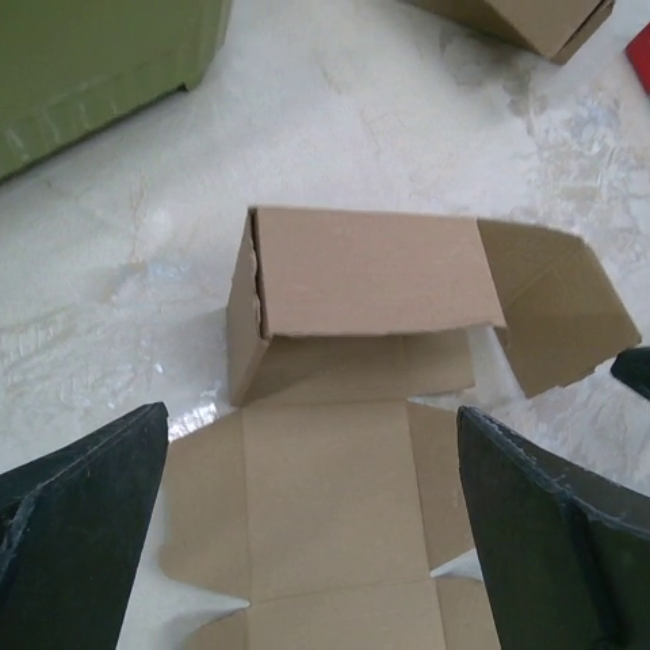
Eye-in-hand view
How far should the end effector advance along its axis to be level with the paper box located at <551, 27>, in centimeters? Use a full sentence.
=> Measured along the approach axis, the fingertips are short of the paper box located at <551, 27> by 29.8 cm.
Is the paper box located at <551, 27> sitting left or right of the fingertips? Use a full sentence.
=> To grasp the paper box located at <551, 27>, the jaws have to slide right.
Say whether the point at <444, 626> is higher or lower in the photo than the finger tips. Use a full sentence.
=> In the photo, the point at <444, 626> appears lower than the finger tips.
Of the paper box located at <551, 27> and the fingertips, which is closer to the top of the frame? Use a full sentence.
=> The paper box located at <551, 27> is nearer the top of the frame than the fingertips.
